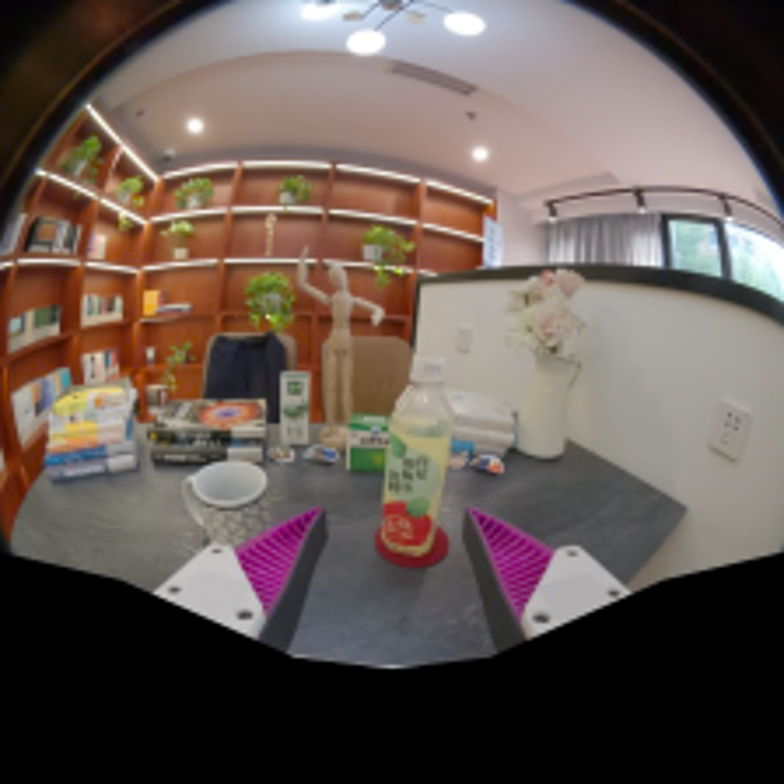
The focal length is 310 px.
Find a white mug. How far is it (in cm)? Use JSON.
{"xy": [232, 488], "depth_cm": 26.4}
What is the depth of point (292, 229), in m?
2.148
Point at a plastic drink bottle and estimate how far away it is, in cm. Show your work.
Pixel: (421, 425)
Edges: (386, 453), (445, 458)
Apparent size = √((445 - 386)² + (458 - 453)²) = 59 px
True size ≈ 5.3 cm
Depth = focal length × true size / apparent size = 310 × 5.3 / 59 = 27.8 cm
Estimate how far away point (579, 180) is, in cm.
172.7
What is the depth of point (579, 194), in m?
1.783
